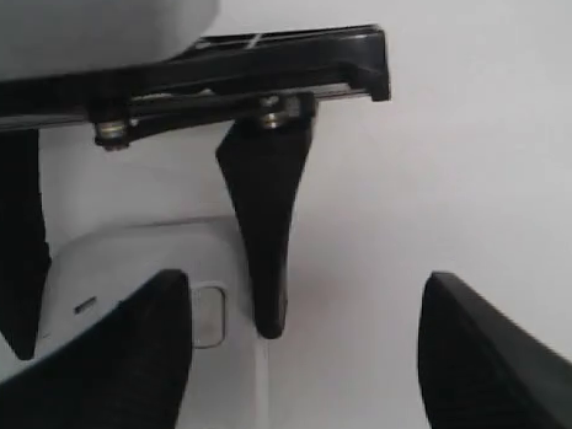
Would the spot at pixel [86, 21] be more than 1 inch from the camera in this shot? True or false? true
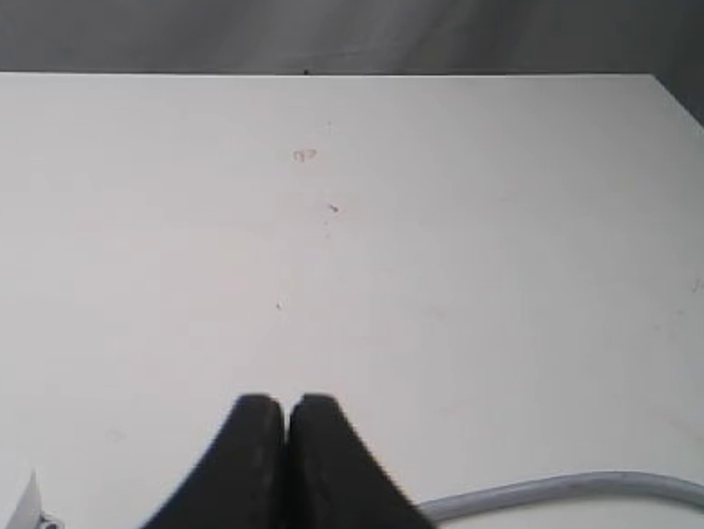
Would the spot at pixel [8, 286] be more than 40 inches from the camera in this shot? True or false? false
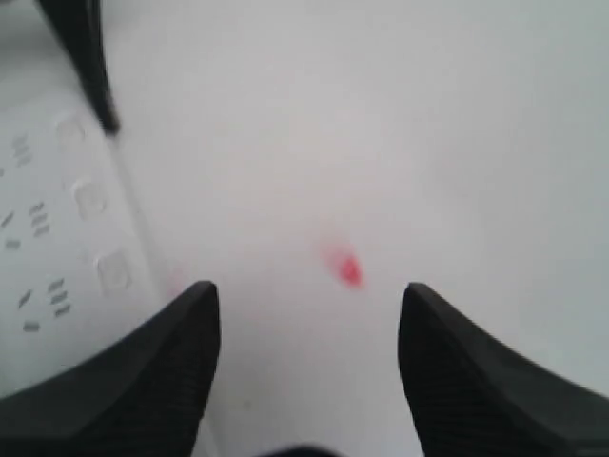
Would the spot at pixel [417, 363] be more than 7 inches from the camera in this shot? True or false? false
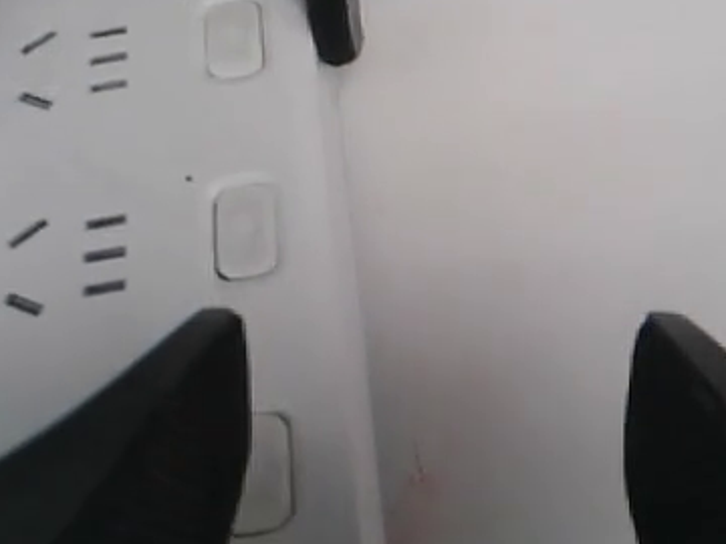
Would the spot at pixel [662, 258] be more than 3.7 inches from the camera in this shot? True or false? true
